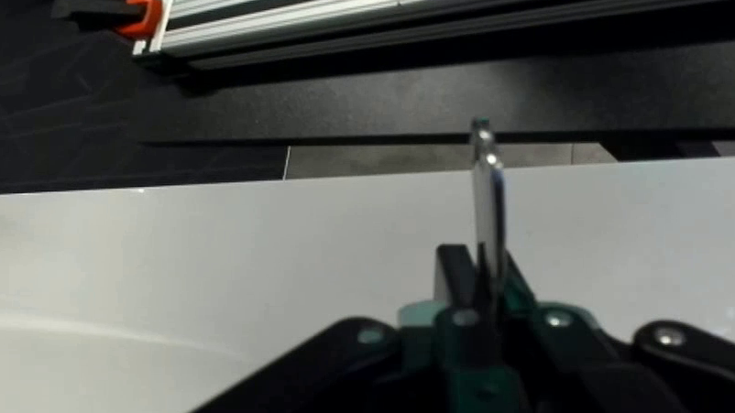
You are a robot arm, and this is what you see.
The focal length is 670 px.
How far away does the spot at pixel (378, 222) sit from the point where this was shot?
0.312 m
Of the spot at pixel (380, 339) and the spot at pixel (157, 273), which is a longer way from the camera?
The spot at pixel (157, 273)
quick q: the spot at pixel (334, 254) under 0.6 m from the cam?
Yes
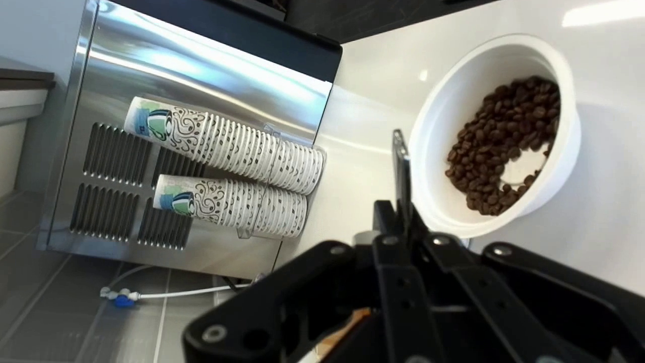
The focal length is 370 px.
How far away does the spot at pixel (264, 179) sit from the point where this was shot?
0.684 m
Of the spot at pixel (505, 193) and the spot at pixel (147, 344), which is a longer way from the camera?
The spot at pixel (147, 344)
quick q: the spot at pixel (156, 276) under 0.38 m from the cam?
No
